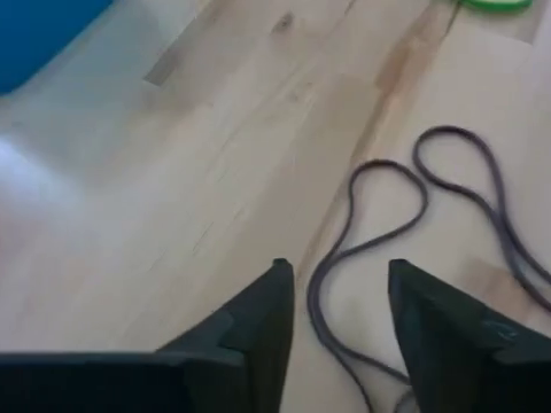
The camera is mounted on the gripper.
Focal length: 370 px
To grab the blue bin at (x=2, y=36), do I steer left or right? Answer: I'd say left.
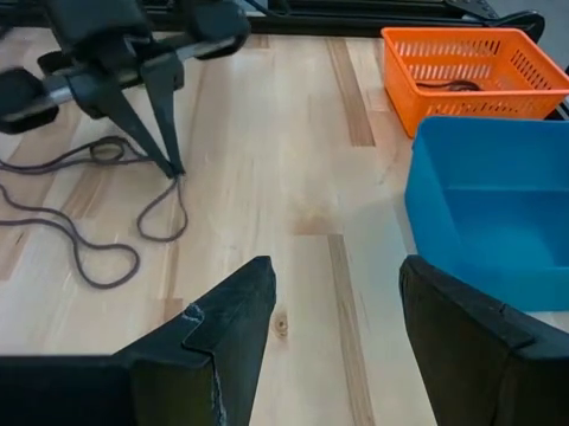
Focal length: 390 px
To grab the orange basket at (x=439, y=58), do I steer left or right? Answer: I'd say right.
